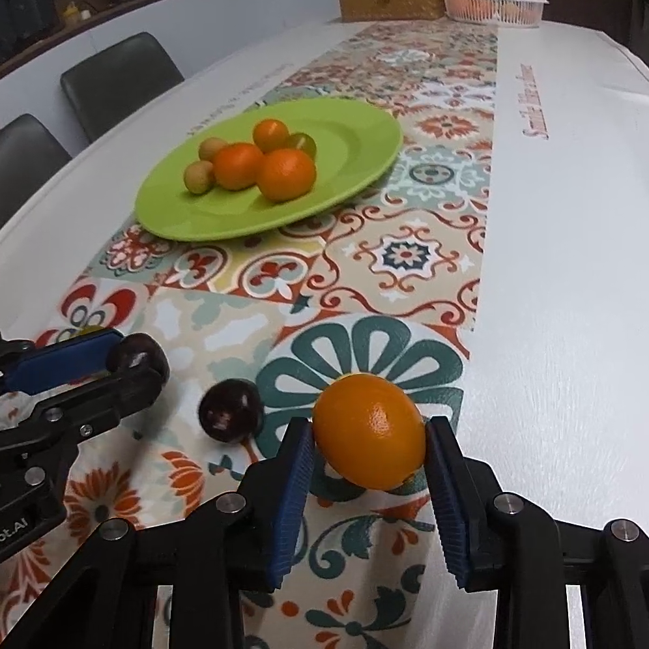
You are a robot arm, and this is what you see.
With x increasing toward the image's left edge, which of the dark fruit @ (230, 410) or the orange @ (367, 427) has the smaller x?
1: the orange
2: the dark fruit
1

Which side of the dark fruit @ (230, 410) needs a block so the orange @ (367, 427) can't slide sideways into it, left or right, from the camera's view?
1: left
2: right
2

